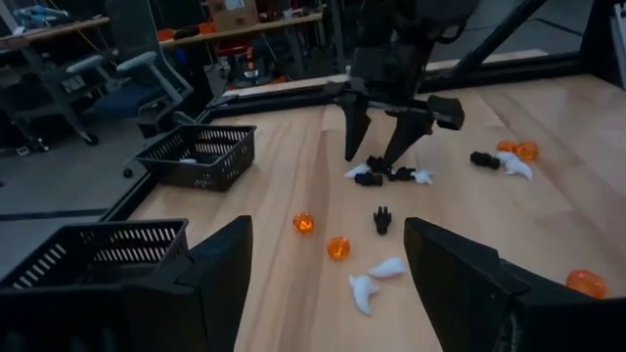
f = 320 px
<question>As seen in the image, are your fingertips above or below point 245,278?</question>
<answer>above</answer>
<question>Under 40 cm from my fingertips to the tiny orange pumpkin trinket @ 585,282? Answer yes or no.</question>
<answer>yes</answer>
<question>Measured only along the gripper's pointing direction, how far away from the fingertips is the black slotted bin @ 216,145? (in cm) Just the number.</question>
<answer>40.8</answer>
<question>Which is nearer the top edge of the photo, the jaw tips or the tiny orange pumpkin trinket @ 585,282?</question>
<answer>the jaw tips</answer>
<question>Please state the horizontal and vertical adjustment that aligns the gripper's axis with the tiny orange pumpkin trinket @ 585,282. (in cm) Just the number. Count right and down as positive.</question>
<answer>19.4, 9.9</answer>
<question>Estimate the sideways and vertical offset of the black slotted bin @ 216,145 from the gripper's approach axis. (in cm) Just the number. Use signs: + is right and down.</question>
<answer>-17.3, 6.9</answer>
